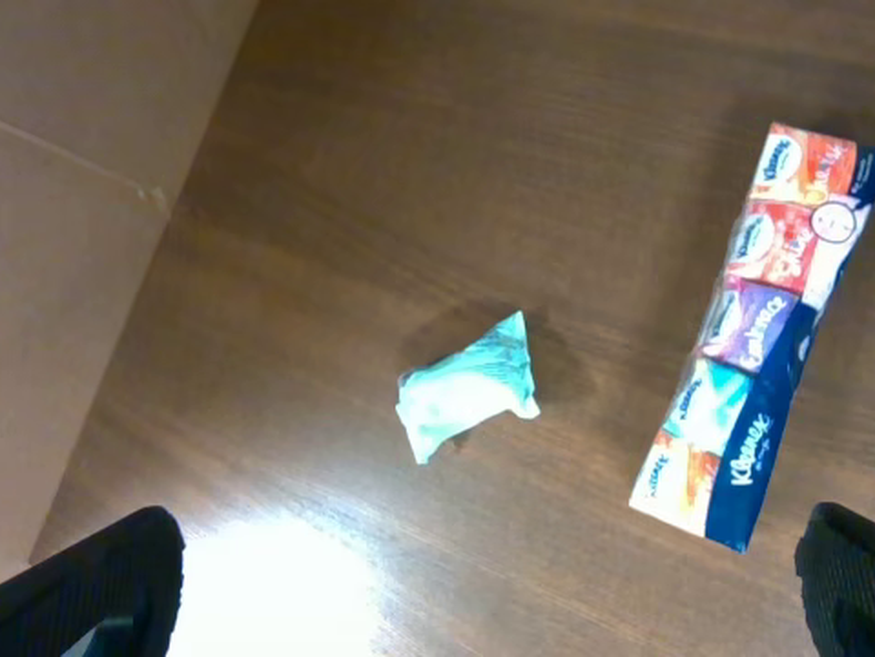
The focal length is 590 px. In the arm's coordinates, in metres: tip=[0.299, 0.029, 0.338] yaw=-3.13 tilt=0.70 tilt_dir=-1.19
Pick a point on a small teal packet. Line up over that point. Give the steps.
Small teal packet: pixel (478, 384)
Going straight down, the gripper lands at: (646, 469)
Offset right in the picture ≈ -0.118 m
Offset up in the picture ≈ 0.057 m
Picture right, in the arm's axes = (cos(yaw), sin(yaw)) = (cos(-3.13), sin(-3.13)) = (-1.000, -0.012)
Picture up, in the arm's axes = (-sin(yaw), cos(yaw)) = (0.012, -1.000)
Move = offset right × picture right + offset up × picture up = -0.118 × (-1.000, -0.012) + 0.057 × (0.012, -1.000) = (0.119, -0.056) m
Target = tip + move = (0.299, 0.029) + (0.119, -0.056) = (0.418, -0.027) m
Distance to move = √(0.119² + (-0.056)²) = 0.132 m
Lined up already (within 0.02 m)? 0.132 ≥ 0.02, so no
